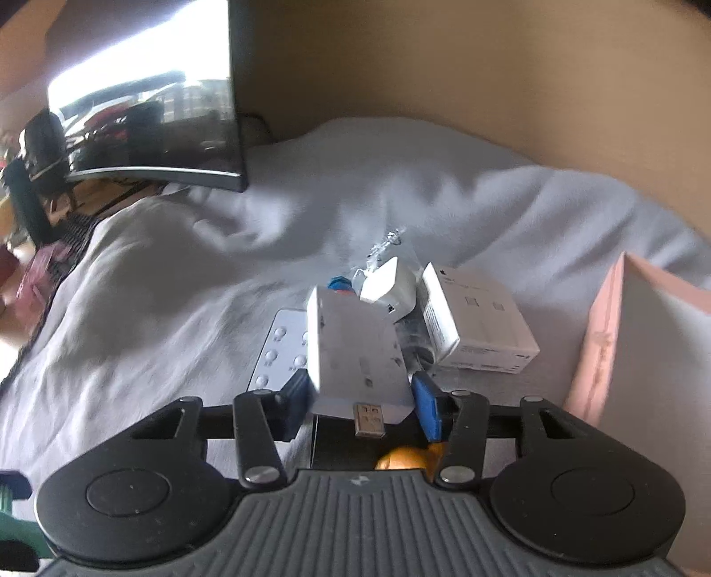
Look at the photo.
(1) Find the depth of the point at column 212, row 335. Measure in mm.
Solution: 243 mm
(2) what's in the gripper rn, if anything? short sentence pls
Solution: The gripper is holding a white, box-shaped object between its fingers.
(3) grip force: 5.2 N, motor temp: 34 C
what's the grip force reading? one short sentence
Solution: The grip force is 5.2 N.
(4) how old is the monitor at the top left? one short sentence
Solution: I can't tell the monitor's age from a photo.
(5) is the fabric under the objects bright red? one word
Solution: No
